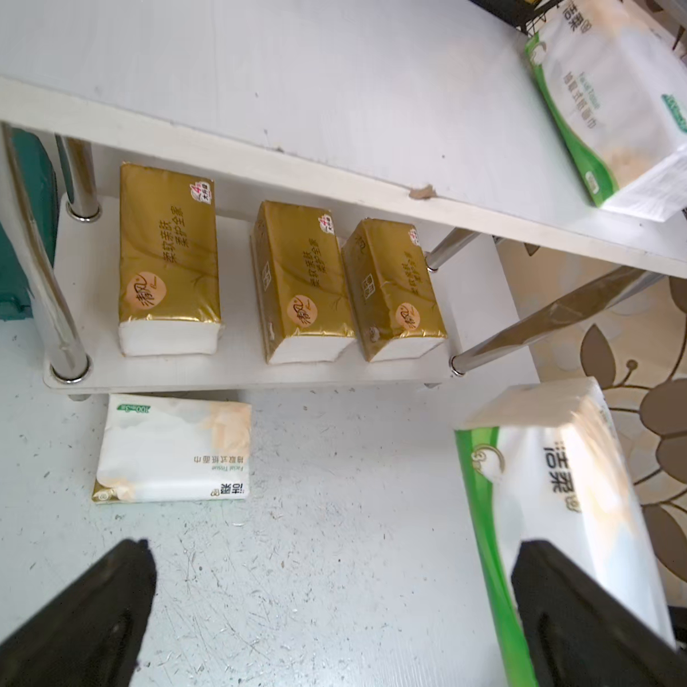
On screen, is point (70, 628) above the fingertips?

No

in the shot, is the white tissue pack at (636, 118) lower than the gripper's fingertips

No

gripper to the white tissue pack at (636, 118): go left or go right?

Right

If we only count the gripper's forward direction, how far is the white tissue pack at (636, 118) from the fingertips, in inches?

7.8 in

